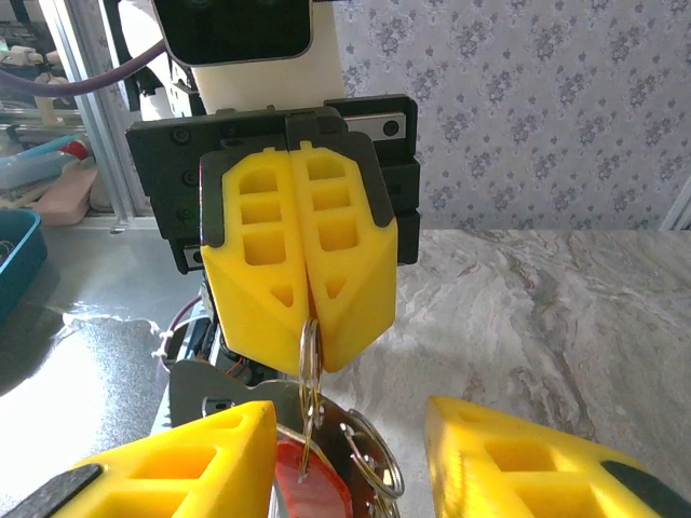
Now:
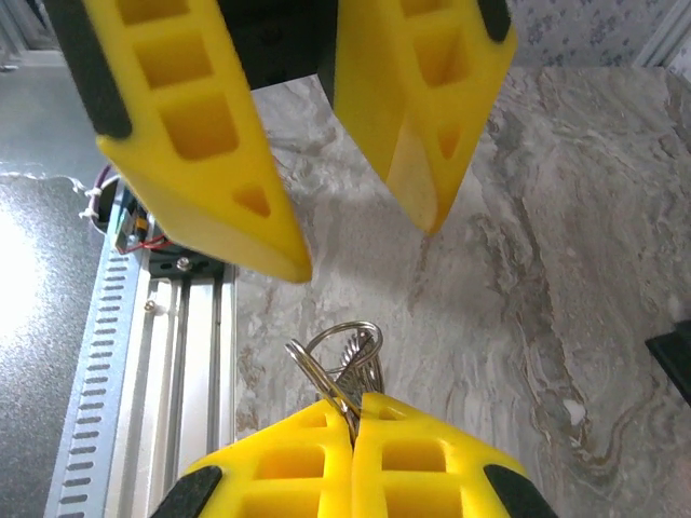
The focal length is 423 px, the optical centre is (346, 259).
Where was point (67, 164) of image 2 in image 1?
[148, 309]
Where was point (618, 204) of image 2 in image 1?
[665, 361]
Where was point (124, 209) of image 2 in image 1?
[190, 351]
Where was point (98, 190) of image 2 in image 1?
[171, 332]
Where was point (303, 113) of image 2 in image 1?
hidden
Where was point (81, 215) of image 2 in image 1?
[153, 354]
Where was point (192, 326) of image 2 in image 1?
hidden
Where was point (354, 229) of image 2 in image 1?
[398, 378]
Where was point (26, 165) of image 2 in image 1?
[116, 309]
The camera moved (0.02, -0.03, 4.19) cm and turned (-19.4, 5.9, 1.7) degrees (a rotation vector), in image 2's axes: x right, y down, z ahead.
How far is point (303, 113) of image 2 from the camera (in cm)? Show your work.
In image 1: hidden, so can't triangulate
Estimated depth ≈ 56.0 cm
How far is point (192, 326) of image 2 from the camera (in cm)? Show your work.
In image 1: hidden, so can't triangulate
Estimated depth ≈ 38.2 cm
